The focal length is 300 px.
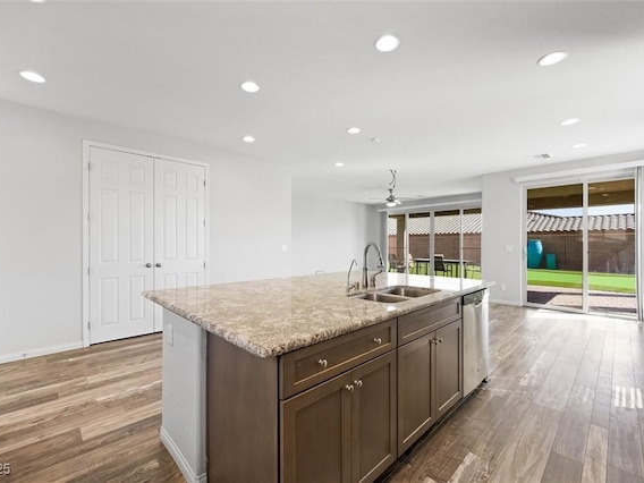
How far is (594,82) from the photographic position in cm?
268

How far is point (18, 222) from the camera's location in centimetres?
292

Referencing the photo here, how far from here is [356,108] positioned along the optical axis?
10.3ft

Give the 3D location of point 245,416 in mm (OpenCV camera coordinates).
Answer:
(-306, 695, 1189)

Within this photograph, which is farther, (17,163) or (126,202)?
(126,202)

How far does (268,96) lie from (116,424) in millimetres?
2882

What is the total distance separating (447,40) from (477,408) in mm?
2616

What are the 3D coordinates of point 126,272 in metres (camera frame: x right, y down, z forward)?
(-2.39, 0.38, 3.59)

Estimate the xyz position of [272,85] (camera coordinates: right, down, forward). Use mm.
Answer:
(-443, -1384, 2669)

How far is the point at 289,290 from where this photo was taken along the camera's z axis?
2.11m

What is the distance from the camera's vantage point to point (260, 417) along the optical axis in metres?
1.12

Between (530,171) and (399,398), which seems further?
(530,171)

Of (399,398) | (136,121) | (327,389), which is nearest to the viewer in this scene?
(327,389)

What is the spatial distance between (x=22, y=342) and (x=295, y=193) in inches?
252

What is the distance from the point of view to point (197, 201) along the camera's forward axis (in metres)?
4.24

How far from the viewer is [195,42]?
2.07m

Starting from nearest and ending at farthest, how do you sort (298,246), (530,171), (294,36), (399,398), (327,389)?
(327,389) → (399,398) → (294,36) → (530,171) → (298,246)

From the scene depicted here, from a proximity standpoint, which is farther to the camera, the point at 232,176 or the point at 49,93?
the point at 232,176

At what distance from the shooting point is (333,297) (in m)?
1.87

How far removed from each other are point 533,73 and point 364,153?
248 cm

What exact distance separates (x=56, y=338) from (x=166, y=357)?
244 centimetres

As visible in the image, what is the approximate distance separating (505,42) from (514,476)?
2.64 metres

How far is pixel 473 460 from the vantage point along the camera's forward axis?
172 centimetres
